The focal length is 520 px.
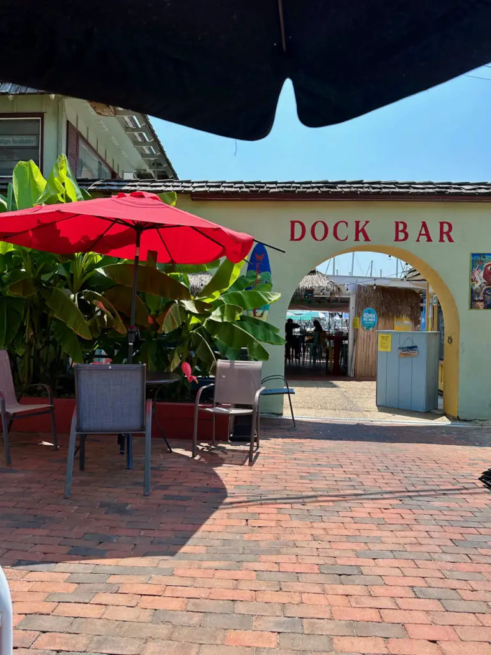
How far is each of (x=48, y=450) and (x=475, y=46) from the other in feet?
19.0

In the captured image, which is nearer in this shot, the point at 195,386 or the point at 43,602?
the point at 43,602

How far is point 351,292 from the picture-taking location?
16.6 metres

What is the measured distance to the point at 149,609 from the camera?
2775mm

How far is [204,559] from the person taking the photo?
343 cm

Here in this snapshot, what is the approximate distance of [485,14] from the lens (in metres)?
1.81

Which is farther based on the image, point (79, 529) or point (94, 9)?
point (79, 529)

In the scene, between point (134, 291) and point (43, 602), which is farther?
point (134, 291)

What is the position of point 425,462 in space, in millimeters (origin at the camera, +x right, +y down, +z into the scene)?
(2149, 1614, 6266)

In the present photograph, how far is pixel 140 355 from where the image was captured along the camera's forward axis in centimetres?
701

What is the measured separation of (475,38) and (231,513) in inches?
143

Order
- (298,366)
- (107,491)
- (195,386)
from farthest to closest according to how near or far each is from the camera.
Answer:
1. (298,366)
2. (195,386)
3. (107,491)

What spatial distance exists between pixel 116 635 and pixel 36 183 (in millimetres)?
6265

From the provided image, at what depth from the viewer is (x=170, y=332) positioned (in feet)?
22.6

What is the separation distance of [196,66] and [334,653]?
8.64 ft

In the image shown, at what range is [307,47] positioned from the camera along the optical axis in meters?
1.97

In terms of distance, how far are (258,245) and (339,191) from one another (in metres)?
1.70

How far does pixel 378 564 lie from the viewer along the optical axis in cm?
342

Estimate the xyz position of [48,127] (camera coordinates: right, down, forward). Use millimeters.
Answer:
(-4328, -4384, 11516)

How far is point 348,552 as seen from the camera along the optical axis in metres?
3.60

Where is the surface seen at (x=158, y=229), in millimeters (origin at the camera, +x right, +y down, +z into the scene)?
(-991, -1107, 5961)

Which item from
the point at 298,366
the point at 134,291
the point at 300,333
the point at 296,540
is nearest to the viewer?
the point at 296,540

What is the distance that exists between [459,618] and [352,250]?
7569mm
